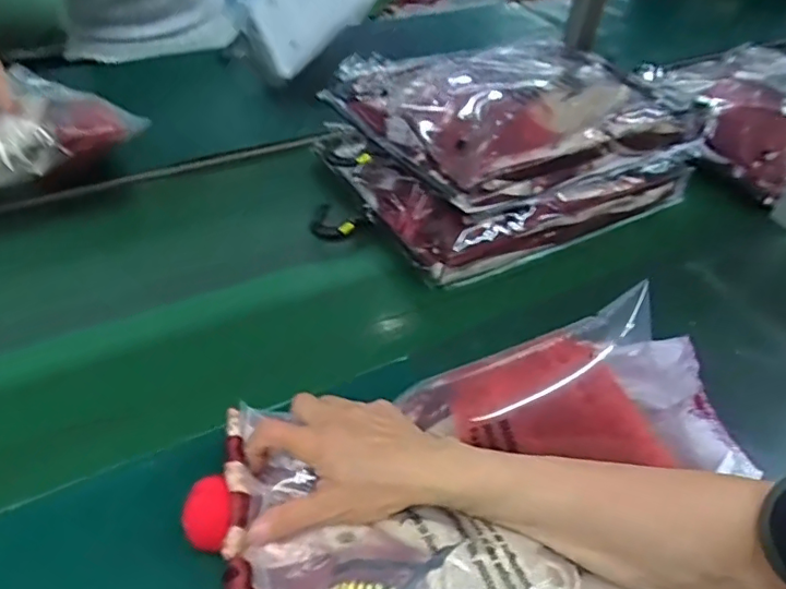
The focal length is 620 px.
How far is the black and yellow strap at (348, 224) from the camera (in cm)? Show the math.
Endpoints: (311, 219), (373, 224)
True span ≈ 7.5 cm
Apparent span = √((373 - 311)² + (224 - 219)²) = 62 px
Depth = focal length × true span / apparent span = 620 × 7.5 / 62 = 75.0 cm
